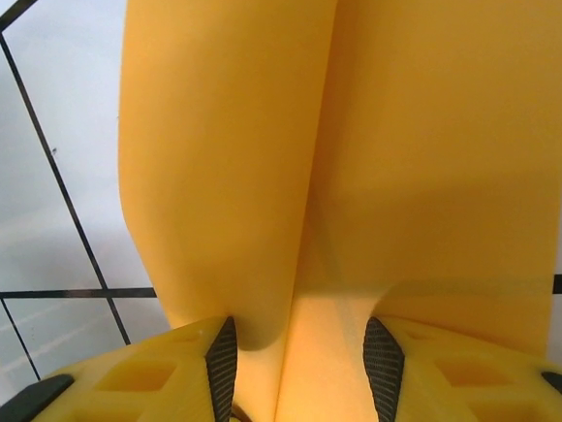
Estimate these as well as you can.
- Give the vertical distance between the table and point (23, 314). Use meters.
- 0.000 m
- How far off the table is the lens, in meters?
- 0.075 m
